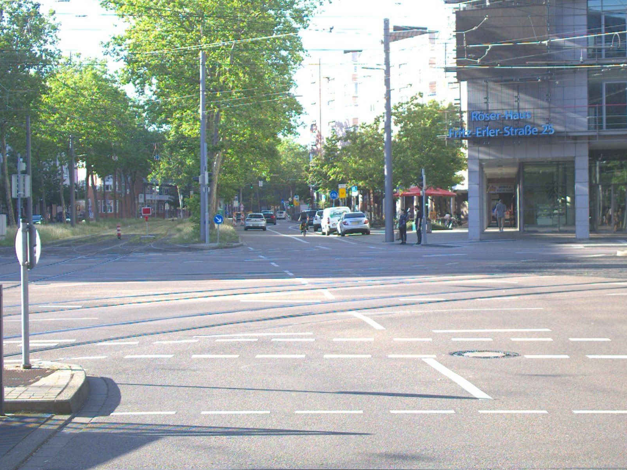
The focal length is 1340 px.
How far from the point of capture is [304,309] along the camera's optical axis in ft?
69.6

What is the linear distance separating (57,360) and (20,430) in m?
4.92

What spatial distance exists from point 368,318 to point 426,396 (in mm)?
8057

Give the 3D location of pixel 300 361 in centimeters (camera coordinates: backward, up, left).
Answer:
(-1387, -130, 14)

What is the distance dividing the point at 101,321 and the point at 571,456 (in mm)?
11889

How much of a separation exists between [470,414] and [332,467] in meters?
2.32

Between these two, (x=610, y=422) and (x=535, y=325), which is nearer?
(x=610, y=422)

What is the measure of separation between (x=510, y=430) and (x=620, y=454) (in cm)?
113

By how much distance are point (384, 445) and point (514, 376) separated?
3975 millimetres

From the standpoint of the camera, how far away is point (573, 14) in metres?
62.7

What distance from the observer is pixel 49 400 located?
10277 millimetres

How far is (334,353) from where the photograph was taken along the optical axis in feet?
48.1

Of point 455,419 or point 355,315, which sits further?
point 355,315

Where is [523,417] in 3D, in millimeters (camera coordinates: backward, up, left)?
(-10086, -1362, -1580)

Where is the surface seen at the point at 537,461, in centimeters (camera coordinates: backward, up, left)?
(-833, -140, -139)

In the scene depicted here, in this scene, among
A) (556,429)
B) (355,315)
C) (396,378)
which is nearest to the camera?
(556,429)

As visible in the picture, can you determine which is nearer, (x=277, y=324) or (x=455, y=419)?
(x=455, y=419)

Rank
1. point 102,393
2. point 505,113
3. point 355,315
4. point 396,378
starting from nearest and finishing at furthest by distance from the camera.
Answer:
1. point 102,393
2. point 396,378
3. point 355,315
4. point 505,113

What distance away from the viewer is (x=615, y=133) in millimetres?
62089

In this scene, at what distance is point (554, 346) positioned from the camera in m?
15.4

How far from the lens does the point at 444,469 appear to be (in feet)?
26.7

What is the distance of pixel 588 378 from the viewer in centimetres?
1256

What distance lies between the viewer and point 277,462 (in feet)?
27.3
